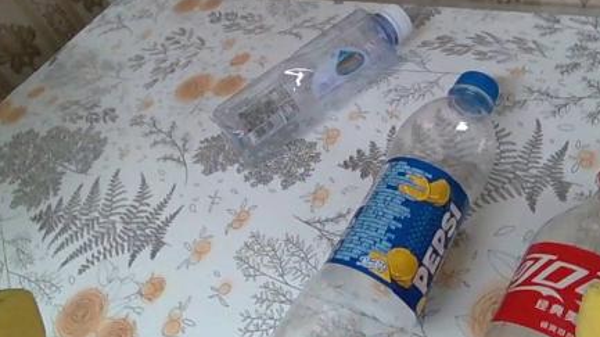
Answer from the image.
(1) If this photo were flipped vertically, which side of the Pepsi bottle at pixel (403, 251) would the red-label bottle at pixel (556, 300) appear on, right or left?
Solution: right
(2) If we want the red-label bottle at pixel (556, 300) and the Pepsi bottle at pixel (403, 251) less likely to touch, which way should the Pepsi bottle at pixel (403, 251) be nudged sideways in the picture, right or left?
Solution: left
